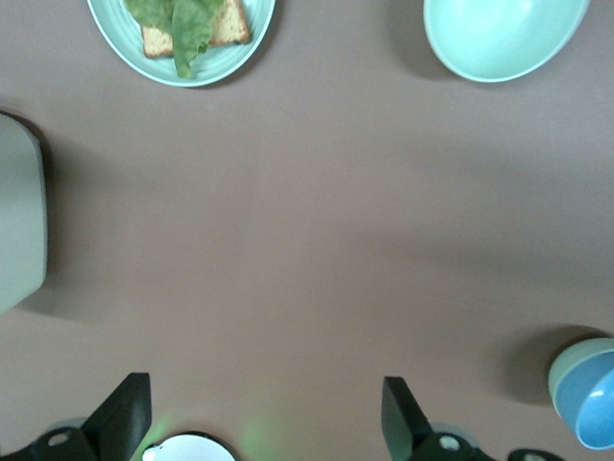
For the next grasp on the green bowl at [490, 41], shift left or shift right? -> Right
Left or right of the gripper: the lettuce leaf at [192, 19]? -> Left
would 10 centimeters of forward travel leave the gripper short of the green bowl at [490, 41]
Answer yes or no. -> Yes
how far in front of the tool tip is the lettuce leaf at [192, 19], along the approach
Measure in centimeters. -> Roughly 24.3 centimeters
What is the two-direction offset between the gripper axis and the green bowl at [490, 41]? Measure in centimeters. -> Right: 20.6 centimeters / up: 24.6 centimeters
